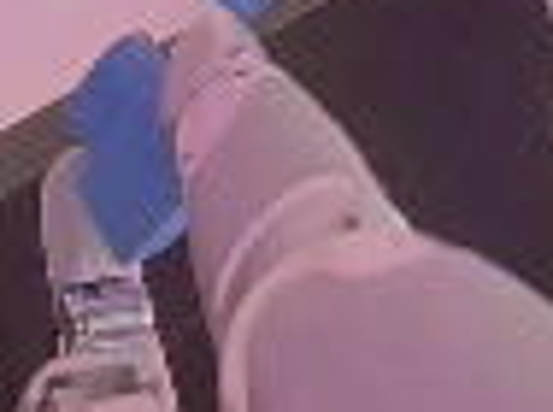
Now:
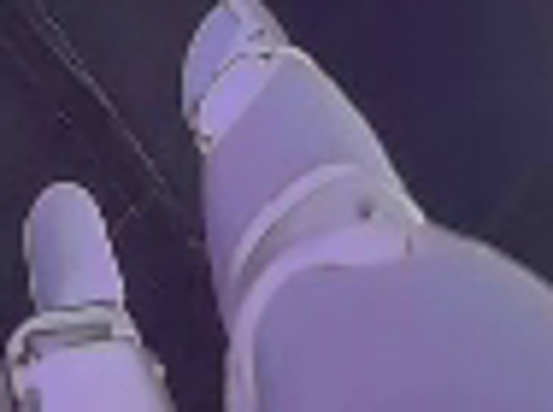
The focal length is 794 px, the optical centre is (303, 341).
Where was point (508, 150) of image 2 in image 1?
out of view
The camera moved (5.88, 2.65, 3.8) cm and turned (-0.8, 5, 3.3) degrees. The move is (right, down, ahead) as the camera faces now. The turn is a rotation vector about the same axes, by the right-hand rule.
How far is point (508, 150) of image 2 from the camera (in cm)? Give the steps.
Same point in image 1: out of view, so can't triangulate
Estimated depth ≈ 107.5 cm
